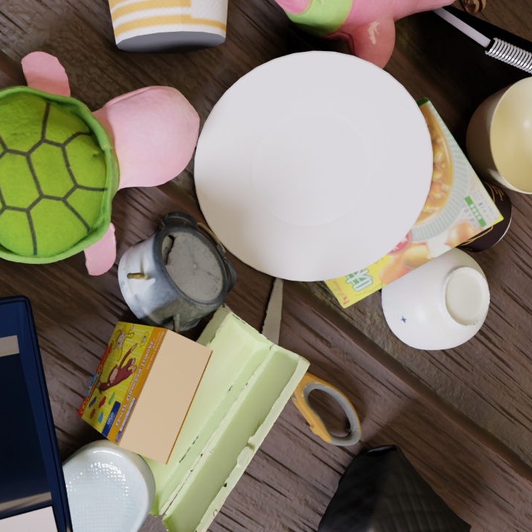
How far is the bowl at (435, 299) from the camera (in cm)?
69.6
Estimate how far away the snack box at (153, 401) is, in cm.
54.2
